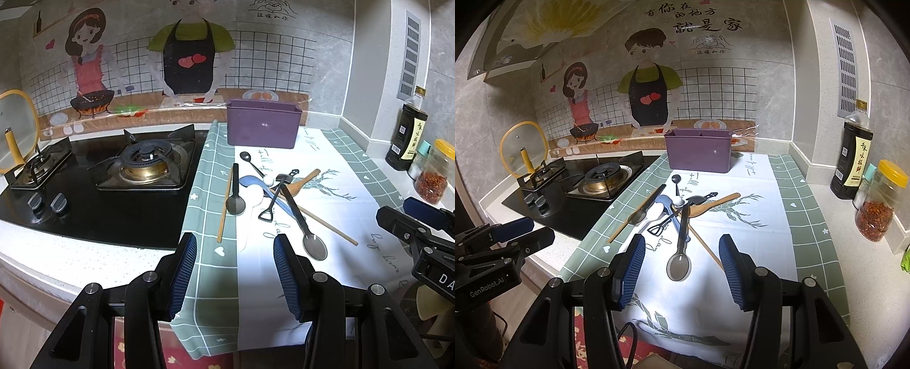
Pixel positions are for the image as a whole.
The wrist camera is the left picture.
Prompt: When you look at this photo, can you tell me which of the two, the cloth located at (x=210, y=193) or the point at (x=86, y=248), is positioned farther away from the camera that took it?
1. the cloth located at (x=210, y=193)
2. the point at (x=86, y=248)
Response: 1

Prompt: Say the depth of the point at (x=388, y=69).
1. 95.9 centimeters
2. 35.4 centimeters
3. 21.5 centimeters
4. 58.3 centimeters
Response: 2

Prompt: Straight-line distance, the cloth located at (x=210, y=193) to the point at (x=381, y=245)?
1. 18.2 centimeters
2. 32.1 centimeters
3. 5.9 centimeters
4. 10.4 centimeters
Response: 2

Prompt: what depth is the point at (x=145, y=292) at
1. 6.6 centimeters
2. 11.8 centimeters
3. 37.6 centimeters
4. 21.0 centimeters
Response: 1

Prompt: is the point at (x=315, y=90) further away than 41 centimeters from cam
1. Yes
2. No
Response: 1

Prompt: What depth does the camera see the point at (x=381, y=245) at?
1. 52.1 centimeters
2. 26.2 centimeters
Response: 2

